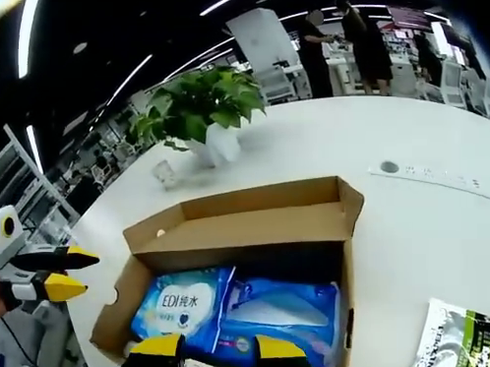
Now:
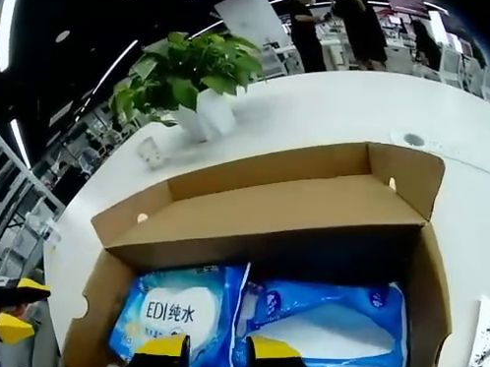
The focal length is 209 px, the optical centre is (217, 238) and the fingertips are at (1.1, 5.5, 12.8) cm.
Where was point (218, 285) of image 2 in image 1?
[215, 281]
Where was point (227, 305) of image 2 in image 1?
[219, 293]
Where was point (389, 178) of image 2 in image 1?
[344, 206]
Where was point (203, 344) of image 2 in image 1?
[201, 321]
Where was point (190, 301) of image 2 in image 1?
[195, 293]
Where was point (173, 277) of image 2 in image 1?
[183, 277]
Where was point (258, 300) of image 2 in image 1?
[240, 292]
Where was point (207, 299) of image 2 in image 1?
[206, 291]
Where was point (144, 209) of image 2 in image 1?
[162, 225]
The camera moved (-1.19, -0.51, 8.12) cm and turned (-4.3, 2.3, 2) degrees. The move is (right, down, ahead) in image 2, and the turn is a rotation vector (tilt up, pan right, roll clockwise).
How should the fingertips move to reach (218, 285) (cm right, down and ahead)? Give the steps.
In image 1: (215, 281)
Lens distortion: small
Without the rotation = (215, 281) rotated by (4.3, -2.3, -2) degrees = (208, 265)
Shift in y = 265 - 285 = -20 px
Pixels from centre = 265 - 238 = 27 px
Depth = (focal length · move down - pixels from centre · move ahead) / shift = (209 · (-0.51) - 27 · 8.12) / (-20) = (-106.59 - 219.24) / (-20) = -325.83 / (-20) = 16.3 cm
Right of the camera = (x - centre x) · depth / focal length = (218 - 217) · 16.3 / 209 = 0.1 cm
Down from the camera = (y - centre y) · depth / focal length = (285 - 238) · 16.3 / 209 = 3.7 cm
Offset = (right, down, depth) - fingertips = (0.1, 3.7, 16.3) - (1.1, 5.5, 12.8) = (-1.0, -1.8, 3.5) cm
Between the fingers? no
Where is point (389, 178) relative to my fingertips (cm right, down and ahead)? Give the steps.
In image 1: (344, 206)
Lens distortion: too large to triangulate
Estimated depth ≈ 13.7 cm
Right of the camera ≈ 15.8 cm
Down from the camera ≈ -5.5 cm
Offset = (right, down, depth) - fingertips = (15.8, -5.5, 13.7) - (1.1, 5.5, 12.8) = (14.7, -11.0, 0.9) cm
Between the fingers? no
